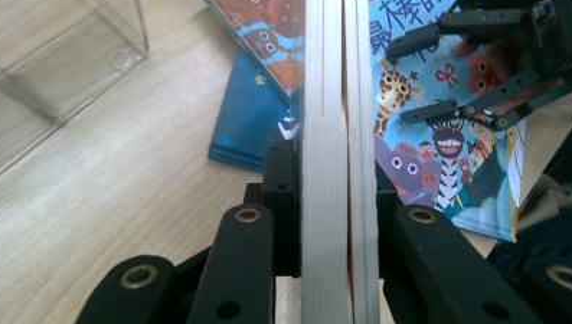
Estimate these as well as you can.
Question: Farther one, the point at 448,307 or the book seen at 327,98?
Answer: The book seen at 327,98

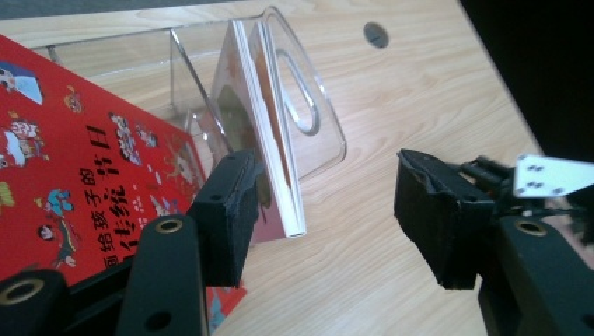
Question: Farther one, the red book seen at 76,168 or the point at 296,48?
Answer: The point at 296,48

